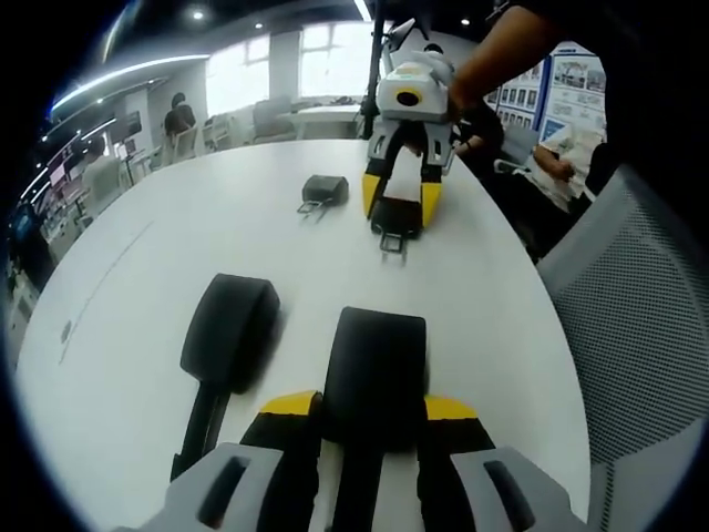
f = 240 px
The distance between the lens and point (528, 296) is 183 millimetres.
In camera coordinates, point (209, 200) has a depth of 300 millimetres.
The segment joining point (193, 224) and point (485, 137) has a length of 1658 millimetres.
